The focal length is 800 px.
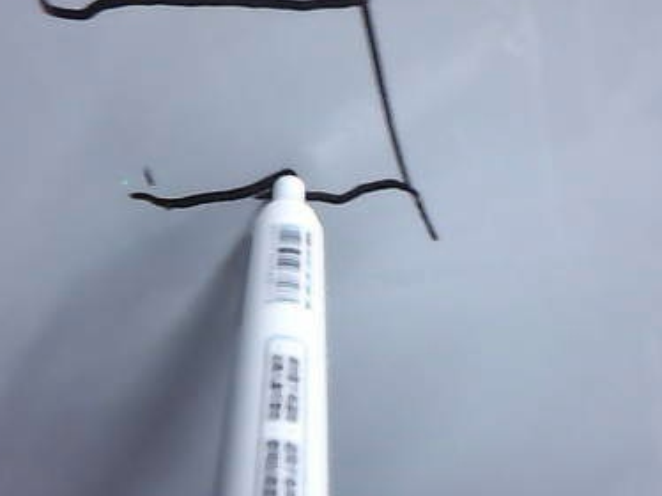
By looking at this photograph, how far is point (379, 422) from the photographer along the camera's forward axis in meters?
0.20

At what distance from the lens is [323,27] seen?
157 millimetres

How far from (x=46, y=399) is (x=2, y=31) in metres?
0.09

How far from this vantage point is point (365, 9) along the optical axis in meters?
0.15

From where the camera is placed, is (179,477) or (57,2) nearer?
(57,2)

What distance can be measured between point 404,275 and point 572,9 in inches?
2.63

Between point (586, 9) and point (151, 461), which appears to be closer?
point (586, 9)

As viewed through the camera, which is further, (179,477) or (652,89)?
(179,477)

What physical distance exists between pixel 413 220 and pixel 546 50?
0.148ft

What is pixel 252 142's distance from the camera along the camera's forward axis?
0.560ft

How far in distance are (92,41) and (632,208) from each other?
116 mm

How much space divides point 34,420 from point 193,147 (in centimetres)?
8.6

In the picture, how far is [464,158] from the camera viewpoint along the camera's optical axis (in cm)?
16.6

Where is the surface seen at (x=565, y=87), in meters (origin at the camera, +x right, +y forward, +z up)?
(0.045, 0.154, 0.031)

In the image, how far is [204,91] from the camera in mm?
167

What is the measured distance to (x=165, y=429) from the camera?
205 millimetres

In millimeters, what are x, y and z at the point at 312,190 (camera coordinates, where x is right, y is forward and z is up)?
(-4, 175, 13)

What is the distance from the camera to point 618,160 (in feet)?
0.52

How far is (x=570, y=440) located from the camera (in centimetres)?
19.8

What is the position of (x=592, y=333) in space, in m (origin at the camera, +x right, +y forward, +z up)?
(0.060, 0.183, -0.020)

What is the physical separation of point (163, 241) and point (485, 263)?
0.07m
